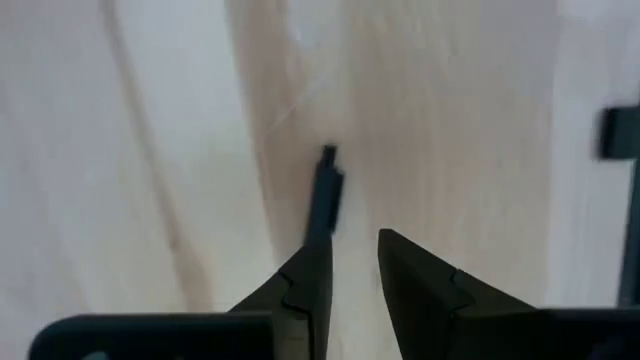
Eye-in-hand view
estimated depth of the point at (485, 193) ... 15.2 cm.
range to the point at (216, 104) ... 13.2 cm.
distance from camera to the point at (535, 230) ... 16.0 cm.
